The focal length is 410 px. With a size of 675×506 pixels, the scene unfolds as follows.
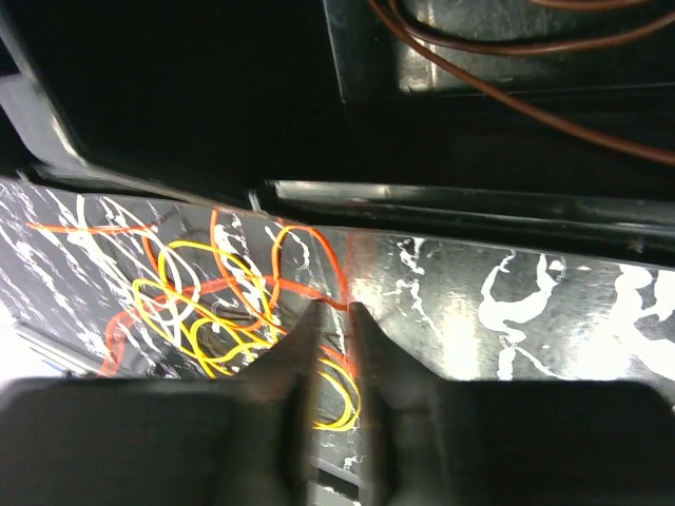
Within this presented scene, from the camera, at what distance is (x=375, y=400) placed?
6.1 centimetres

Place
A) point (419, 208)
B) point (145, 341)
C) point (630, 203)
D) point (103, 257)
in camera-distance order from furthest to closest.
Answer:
point (145, 341) > point (103, 257) > point (419, 208) > point (630, 203)

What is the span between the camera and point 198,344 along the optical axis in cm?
29.1

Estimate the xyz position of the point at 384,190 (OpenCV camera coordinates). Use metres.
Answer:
(0.008, -0.013, 0.082)

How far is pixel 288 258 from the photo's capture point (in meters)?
0.184

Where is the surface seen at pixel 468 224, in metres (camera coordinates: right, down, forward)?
(0.026, -0.007, 0.084)

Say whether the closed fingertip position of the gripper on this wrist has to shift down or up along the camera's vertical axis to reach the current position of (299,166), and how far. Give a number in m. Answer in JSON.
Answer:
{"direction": "up", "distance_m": 0.041}

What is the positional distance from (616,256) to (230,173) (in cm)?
7.8

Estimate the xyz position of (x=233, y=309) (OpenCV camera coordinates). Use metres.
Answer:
(-0.062, 0.030, 0.237)

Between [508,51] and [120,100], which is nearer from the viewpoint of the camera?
[120,100]

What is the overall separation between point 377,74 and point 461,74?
0.084 ft

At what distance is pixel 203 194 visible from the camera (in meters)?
0.085

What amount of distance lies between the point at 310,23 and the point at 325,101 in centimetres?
2.0

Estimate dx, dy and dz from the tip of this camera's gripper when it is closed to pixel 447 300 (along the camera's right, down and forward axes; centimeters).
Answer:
(4.1, -0.3, 0.2)

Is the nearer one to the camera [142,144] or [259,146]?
[142,144]

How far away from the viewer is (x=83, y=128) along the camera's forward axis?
6.3cm

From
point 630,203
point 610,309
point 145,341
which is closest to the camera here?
point 630,203

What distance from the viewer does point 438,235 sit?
90 millimetres

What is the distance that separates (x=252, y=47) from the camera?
0.091 m

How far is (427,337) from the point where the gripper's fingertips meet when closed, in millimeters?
43

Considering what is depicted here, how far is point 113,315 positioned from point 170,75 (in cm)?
33.7

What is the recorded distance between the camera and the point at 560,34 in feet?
0.282

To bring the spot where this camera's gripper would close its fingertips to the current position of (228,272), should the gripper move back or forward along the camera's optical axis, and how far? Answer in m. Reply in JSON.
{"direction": "forward", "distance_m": 0.067}

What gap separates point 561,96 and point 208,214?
15.5cm

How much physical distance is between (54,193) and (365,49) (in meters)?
0.258

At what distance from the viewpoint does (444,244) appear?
0.450 feet

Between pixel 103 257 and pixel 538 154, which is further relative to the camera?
pixel 103 257
